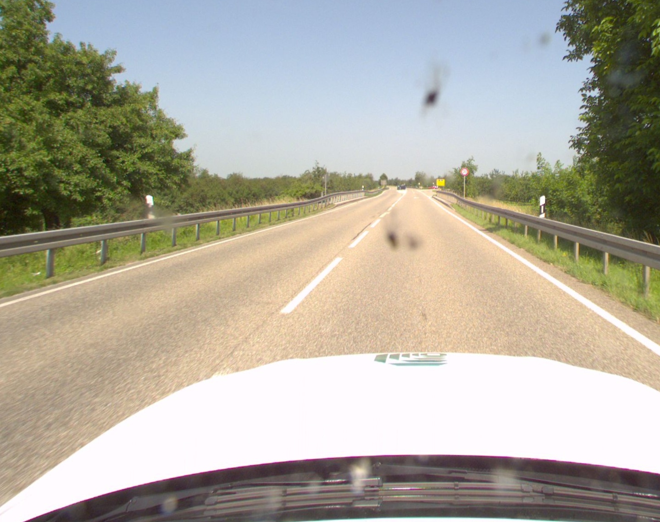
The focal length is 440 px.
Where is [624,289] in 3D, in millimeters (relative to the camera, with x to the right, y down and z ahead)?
(4080, 435, 5717)

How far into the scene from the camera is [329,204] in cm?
3449

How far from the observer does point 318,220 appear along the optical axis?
21.7m

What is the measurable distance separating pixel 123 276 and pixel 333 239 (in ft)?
20.2

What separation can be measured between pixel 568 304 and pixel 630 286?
1.21 meters

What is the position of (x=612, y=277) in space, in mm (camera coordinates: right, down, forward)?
(4658, 304, 6819)

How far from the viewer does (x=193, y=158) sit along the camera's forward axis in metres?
16.5

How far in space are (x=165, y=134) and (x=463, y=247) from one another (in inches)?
432

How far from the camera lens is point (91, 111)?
14.3m

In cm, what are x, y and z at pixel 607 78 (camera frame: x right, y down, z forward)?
(693, -441, 958)

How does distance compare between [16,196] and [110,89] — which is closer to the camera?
[16,196]

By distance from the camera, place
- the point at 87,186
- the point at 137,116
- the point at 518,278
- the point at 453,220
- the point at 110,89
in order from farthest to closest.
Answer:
the point at 453,220 → the point at 110,89 → the point at 137,116 → the point at 87,186 → the point at 518,278

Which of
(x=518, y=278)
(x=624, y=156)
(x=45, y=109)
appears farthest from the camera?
(x=45, y=109)

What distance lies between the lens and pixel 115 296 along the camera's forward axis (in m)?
7.01

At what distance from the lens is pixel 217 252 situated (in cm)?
1125

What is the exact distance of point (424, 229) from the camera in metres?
15.6

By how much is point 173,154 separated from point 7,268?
6.77 m

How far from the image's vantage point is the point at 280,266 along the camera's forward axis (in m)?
9.10

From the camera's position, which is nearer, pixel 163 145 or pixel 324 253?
pixel 324 253

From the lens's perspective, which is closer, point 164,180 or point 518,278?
point 518,278

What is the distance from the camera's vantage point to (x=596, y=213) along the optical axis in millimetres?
16398

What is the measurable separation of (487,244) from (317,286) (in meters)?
6.00

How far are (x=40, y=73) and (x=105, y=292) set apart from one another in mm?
10467
